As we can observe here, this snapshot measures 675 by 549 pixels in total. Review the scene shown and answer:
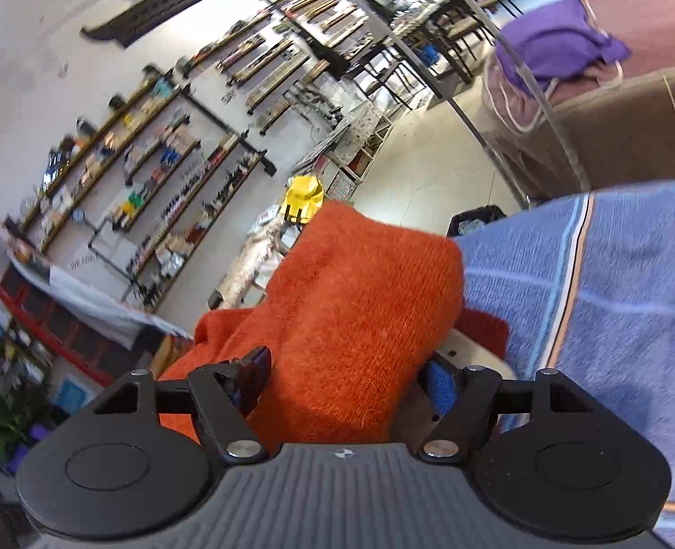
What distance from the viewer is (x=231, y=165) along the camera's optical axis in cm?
224.2

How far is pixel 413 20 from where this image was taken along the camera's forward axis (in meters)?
2.127

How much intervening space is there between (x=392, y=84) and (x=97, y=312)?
3.385 metres

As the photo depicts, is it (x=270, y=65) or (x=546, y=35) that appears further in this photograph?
(x=270, y=65)

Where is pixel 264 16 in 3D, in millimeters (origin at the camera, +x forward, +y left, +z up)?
(2486, 725, 2473)

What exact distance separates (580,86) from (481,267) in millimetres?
449

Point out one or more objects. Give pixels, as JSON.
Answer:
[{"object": "brown couch", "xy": [623, 124]}]

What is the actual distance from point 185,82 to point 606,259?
2713mm

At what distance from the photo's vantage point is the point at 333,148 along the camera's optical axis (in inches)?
102.55

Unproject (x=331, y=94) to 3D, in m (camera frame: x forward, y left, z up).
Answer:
(2.921, 0.065, 1.728)

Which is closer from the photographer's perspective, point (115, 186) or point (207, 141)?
point (115, 186)

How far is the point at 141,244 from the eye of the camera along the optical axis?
6.010ft

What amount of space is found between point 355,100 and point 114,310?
111.52 inches

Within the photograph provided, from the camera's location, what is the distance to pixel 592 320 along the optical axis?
22.7cm

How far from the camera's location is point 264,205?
2387 millimetres

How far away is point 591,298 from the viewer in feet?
0.774

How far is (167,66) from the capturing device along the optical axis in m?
1.969
